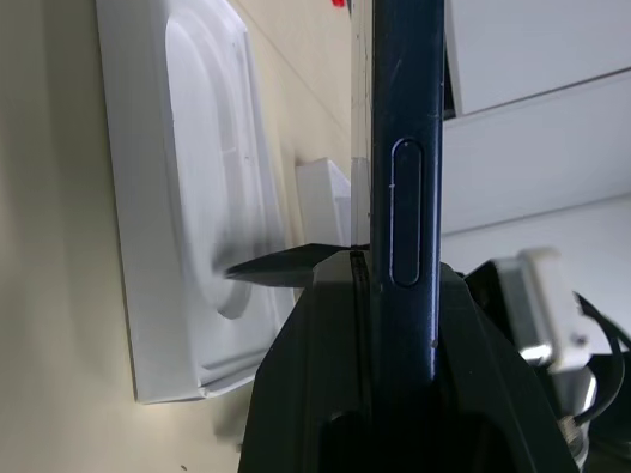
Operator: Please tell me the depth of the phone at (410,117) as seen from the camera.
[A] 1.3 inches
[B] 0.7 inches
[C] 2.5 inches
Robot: C
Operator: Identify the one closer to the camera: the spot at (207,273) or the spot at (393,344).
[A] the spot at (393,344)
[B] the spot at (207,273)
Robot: A
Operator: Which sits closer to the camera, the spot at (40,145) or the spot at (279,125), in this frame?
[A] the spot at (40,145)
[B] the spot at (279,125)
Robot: A
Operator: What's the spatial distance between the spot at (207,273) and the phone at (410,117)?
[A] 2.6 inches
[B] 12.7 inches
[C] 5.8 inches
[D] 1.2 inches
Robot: C
